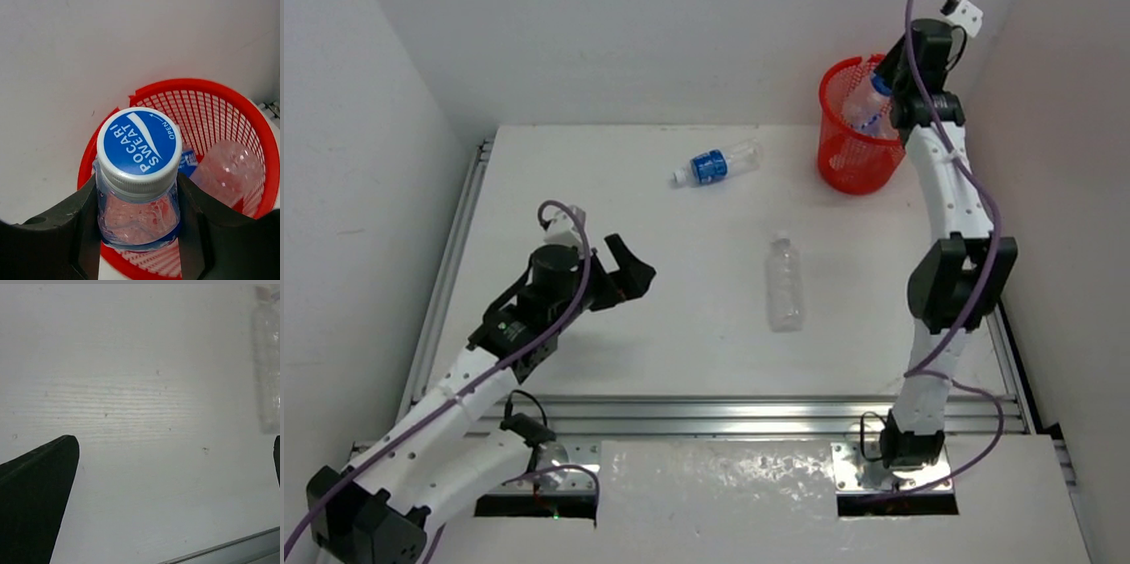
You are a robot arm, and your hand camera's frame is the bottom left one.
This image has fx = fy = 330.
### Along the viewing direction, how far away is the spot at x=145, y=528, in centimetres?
About 35 cm.

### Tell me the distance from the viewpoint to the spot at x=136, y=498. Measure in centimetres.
About 35 cm.

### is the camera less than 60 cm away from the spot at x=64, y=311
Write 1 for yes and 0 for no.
1

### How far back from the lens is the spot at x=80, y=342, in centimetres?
About 33 cm.

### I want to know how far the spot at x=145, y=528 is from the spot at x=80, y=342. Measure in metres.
About 0.20 m.

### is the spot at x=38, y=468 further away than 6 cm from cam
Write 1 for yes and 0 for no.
1

